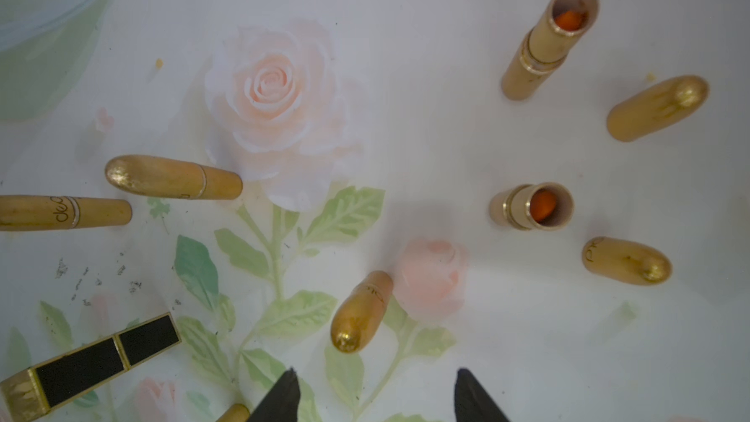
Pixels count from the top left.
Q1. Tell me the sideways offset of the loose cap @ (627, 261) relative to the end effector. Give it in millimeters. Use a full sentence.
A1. Measured sideways from the fingers, the position of the loose cap @ (627, 261) is 110 mm right.

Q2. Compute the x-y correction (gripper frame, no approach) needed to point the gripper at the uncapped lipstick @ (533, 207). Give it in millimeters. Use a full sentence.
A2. The sideways and vertical offset from the gripper's axis to the uncapped lipstick @ (533, 207) is 59 mm right and 44 mm up.

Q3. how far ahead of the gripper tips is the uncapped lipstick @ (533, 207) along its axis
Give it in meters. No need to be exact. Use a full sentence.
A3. Along the tool axis, the uncapped lipstick @ (533, 207) sits beyond the tool tip by 0.04 m.

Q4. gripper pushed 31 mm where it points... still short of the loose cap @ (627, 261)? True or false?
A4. true

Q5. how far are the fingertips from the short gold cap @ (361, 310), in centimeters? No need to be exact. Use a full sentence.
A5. From the end effector fingertips to the short gold cap @ (361, 310) it is 3 cm.

